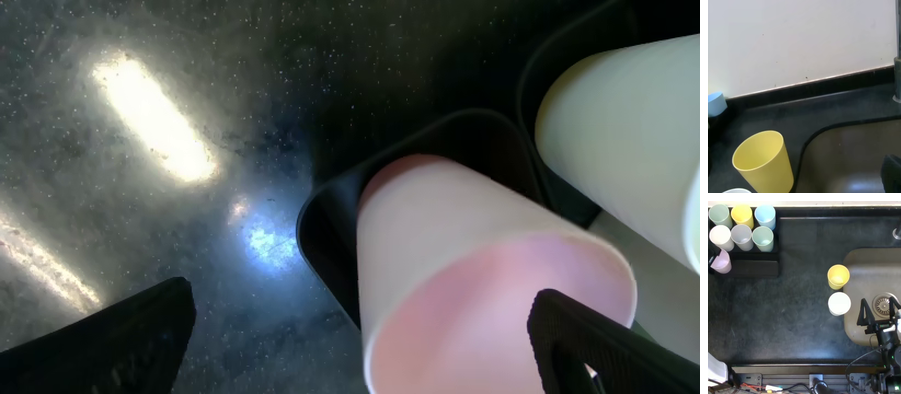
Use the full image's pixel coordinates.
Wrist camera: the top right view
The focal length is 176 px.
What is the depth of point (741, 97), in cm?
56.1
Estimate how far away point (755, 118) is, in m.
0.506
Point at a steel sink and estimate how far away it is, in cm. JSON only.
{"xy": [867, 144], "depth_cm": 34.9}
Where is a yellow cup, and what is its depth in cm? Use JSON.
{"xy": [761, 157], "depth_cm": 28.4}
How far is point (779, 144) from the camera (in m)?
0.267
